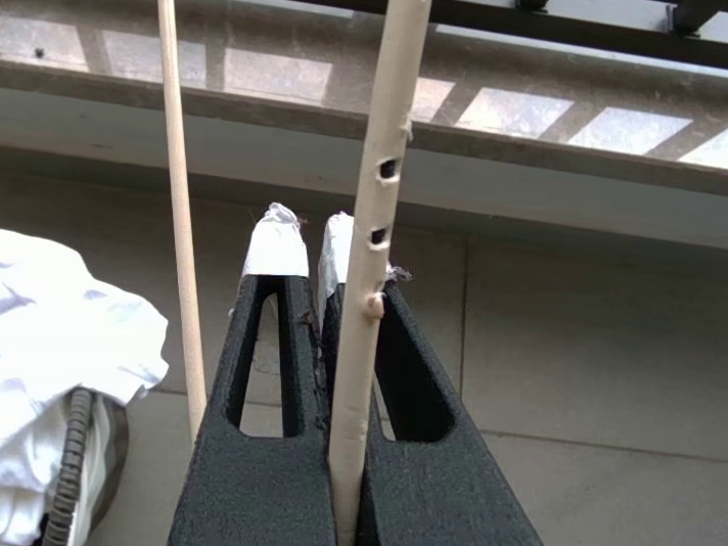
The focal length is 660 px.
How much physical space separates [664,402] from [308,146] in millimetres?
519

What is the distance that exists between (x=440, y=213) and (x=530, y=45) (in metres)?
0.23

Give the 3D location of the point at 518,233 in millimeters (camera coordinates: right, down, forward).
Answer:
(173, -46, 804)

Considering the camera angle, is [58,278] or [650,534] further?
[650,534]

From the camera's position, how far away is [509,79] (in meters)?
0.58

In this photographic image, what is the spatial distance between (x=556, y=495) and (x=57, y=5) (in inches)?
27.87

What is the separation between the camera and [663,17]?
0.55 metres

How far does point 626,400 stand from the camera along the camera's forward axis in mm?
826

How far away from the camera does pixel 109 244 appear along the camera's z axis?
2.442 ft

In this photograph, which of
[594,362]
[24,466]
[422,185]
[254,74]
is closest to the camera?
[24,466]

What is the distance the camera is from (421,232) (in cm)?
81.4

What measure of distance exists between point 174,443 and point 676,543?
560 mm

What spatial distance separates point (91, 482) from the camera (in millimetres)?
378

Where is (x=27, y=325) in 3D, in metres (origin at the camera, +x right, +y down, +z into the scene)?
(-0.198, 0.031, 0.369)

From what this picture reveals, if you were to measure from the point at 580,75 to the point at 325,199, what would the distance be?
11.43 inches

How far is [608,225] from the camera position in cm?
76.4

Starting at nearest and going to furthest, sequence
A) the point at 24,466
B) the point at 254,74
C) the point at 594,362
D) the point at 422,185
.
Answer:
the point at 24,466, the point at 254,74, the point at 422,185, the point at 594,362

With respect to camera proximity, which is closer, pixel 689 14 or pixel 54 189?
pixel 689 14

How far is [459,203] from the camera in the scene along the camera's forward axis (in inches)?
29.18

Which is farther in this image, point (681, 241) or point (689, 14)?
point (681, 241)

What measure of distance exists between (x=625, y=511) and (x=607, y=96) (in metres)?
0.46

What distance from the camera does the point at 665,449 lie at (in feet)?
2.69

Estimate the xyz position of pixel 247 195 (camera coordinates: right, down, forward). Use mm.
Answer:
(-134, -89, 757)
